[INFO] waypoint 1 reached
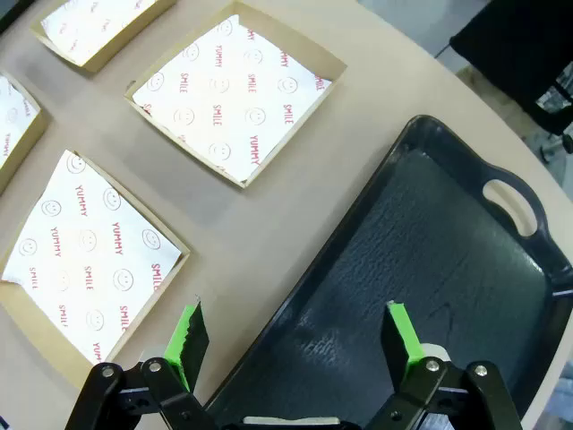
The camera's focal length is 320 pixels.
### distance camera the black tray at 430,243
10.5 inches

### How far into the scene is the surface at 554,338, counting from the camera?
10.0 inches

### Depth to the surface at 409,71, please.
11.9 inches

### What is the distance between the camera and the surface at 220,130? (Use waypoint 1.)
10.4 inches

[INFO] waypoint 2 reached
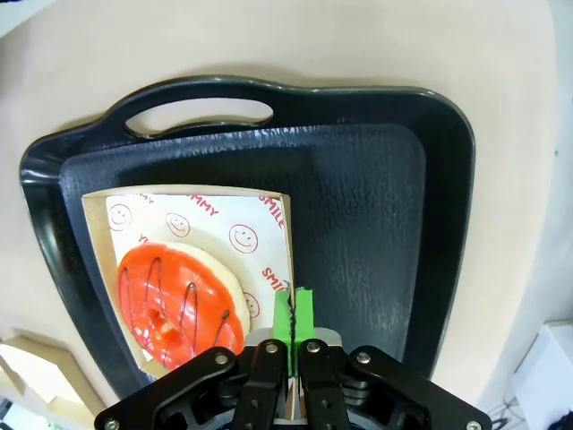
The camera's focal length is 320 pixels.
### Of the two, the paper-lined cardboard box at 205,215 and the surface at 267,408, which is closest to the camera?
the surface at 267,408

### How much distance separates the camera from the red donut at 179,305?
6.4 inches

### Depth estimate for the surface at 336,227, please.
7.6 inches

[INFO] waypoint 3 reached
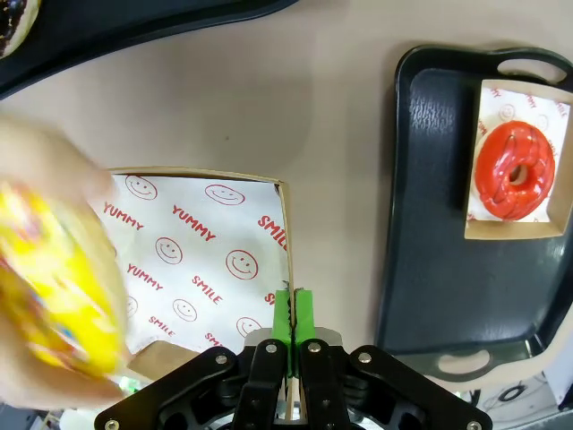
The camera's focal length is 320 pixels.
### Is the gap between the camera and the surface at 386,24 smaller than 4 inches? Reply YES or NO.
NO

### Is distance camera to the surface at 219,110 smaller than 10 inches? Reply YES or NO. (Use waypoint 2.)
YES

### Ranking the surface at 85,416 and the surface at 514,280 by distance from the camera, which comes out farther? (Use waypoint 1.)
the surface at 514,280

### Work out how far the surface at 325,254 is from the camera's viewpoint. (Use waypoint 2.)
7.9 inches

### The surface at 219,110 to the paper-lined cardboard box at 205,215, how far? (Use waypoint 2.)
2.3 inches

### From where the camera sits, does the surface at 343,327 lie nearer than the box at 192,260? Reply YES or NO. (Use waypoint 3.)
NO

